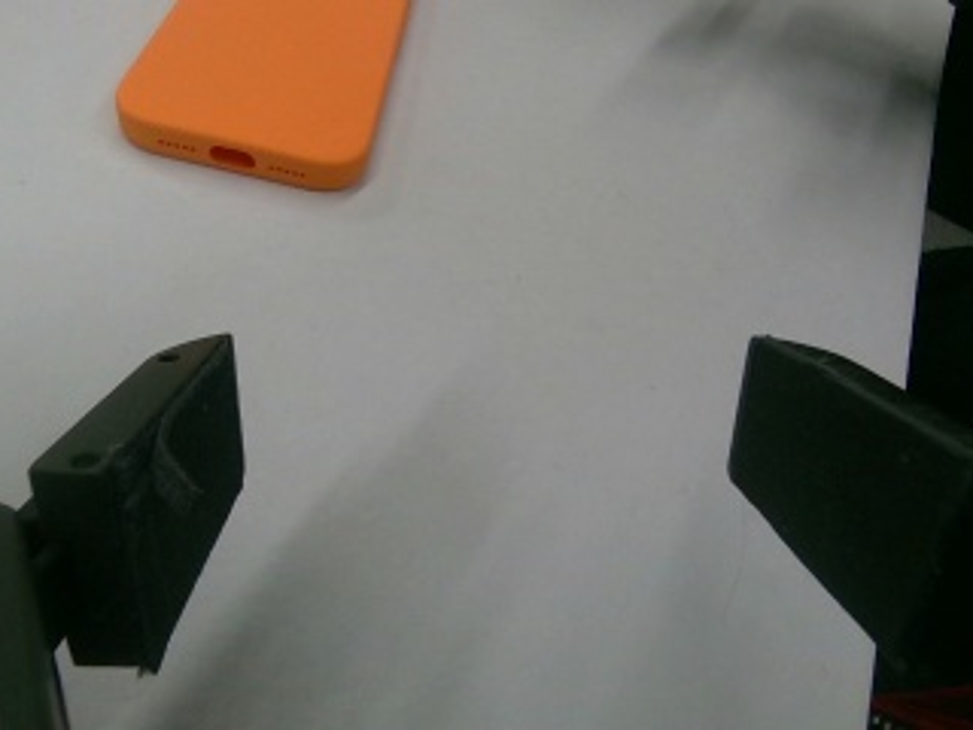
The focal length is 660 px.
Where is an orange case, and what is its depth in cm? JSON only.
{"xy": [256, 83], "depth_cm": 20.2}
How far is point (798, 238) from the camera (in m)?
0.231
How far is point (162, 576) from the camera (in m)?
0.072
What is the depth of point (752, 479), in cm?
9.7
